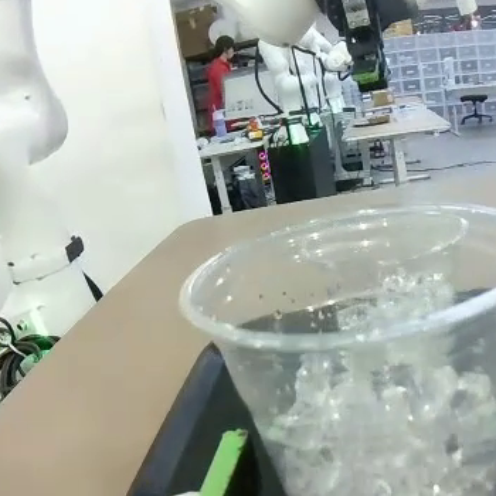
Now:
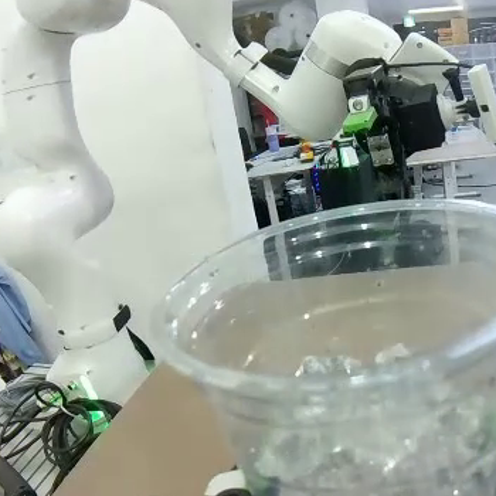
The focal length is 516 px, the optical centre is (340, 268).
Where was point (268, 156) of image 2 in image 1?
[216, 140]
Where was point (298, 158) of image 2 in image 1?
[247, 137]
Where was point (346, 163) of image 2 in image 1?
[296, 140]
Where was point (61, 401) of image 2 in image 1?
[10, 339]
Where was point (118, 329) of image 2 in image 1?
[70, 260]
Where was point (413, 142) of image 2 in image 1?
[388, 14]
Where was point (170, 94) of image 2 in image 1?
[121, 62]
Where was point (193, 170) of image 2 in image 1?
[144, 139]
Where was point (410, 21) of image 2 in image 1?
hidden
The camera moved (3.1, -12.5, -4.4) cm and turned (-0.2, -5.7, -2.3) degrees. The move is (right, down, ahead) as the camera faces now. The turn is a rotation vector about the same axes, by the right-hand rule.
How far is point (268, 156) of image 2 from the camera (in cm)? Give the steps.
In image 1: (216, 140)
Lens distortion: too large to triangulate
Depth by eye ≈ 335.1 cm
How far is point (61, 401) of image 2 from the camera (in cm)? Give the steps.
In image 1: (10, 339)
Lens distortion: too large to triangulate
Depth by eye ≈ 70.7 cm
